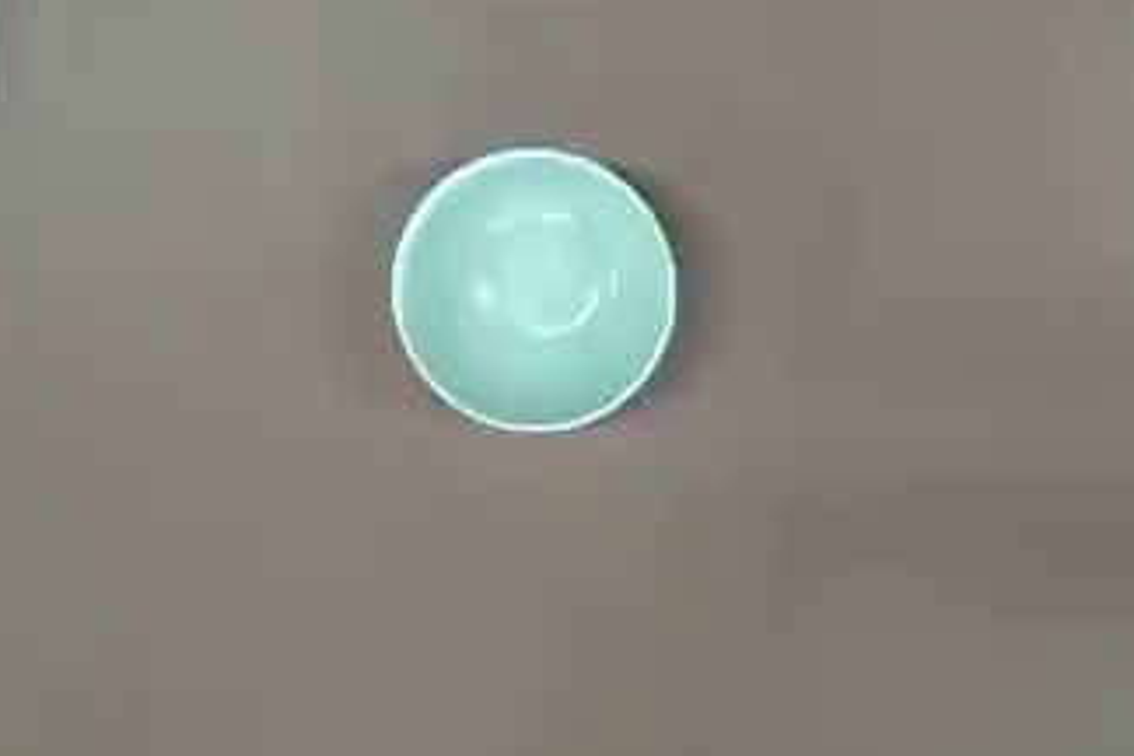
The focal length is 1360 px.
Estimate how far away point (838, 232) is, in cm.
62.8
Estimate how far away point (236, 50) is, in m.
0.619
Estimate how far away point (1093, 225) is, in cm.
62.6
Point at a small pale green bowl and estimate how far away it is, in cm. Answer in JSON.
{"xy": [533, 281], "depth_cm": 62.1}
